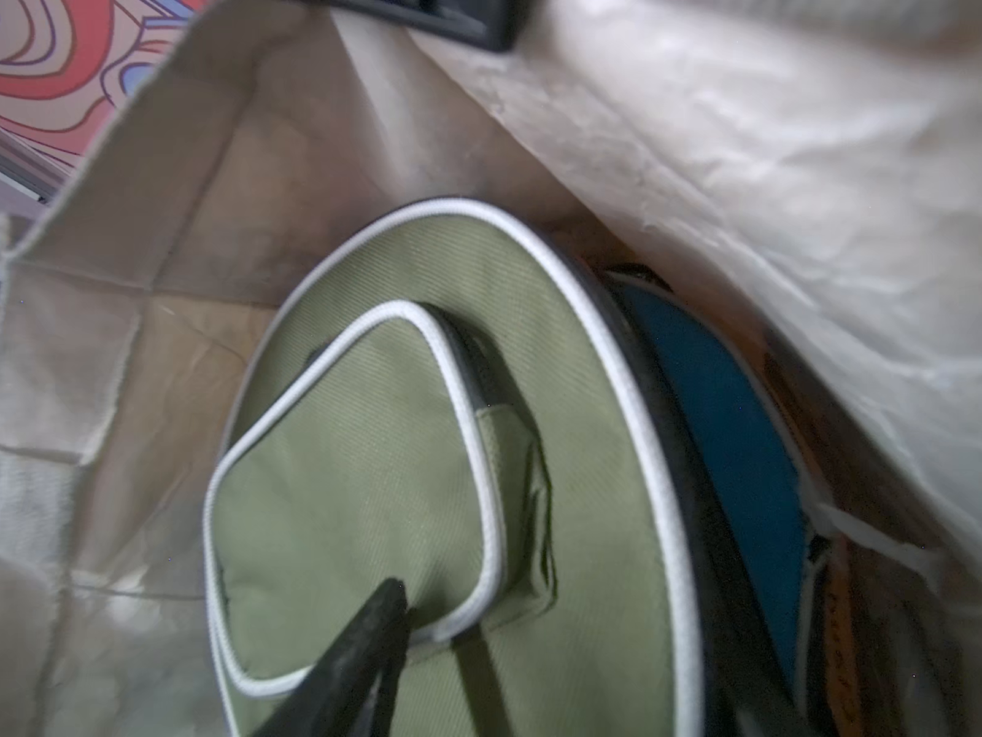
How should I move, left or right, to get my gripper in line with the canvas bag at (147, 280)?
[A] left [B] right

[A]

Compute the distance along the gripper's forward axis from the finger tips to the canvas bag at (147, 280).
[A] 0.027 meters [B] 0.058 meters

[B]

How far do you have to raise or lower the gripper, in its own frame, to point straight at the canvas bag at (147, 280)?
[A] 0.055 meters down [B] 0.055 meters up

[B]

